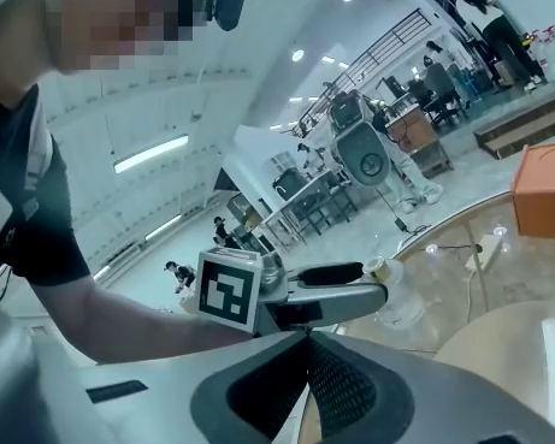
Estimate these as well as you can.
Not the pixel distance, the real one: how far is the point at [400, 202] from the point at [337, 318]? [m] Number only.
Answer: 1.668
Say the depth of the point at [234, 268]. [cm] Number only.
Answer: 15.8
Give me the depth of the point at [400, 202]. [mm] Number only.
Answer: 1418
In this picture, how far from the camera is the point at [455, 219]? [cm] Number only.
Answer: 27.3
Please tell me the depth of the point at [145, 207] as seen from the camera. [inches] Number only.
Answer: 164.5
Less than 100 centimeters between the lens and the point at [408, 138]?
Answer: No.
